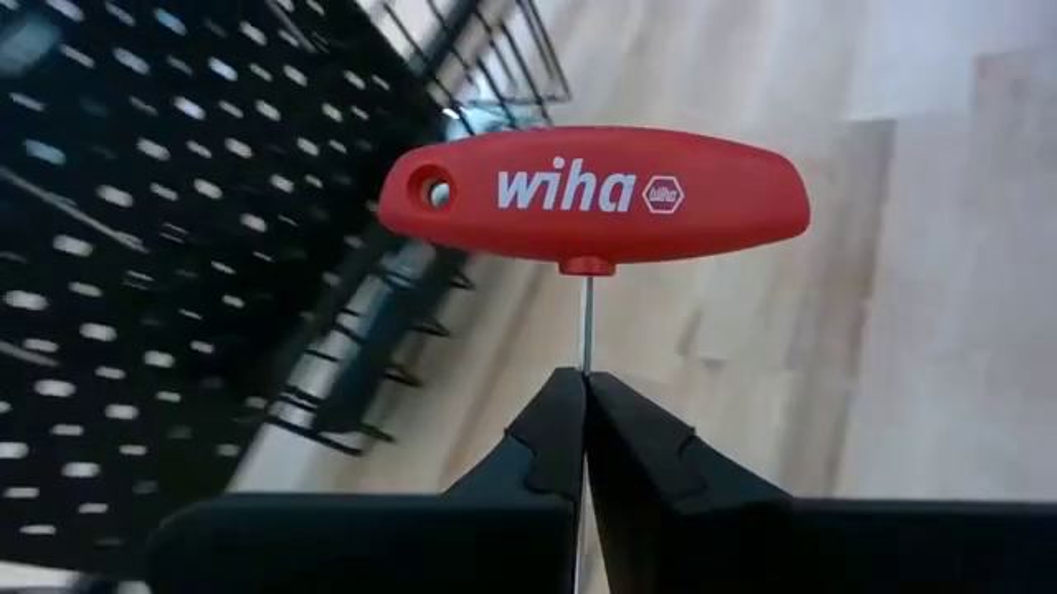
The red handle at (592,198) width, in millimeters? Just the number.
25
How long would the red handle at (592,198) be if I held it up to a ruler, in millimeters? Just the number.
77
